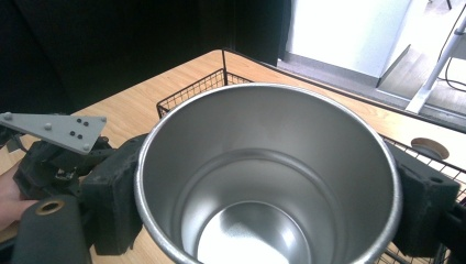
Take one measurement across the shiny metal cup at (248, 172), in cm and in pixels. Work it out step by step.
True size ≈ 7.6 cm
Edge pixels: (136, 172), (396, 174)
Apparent size = √((396 - 136)² + (174 - 172)²) = 260 px
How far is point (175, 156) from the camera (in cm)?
9.2
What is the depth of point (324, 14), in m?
1.745
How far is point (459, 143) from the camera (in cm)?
38.1
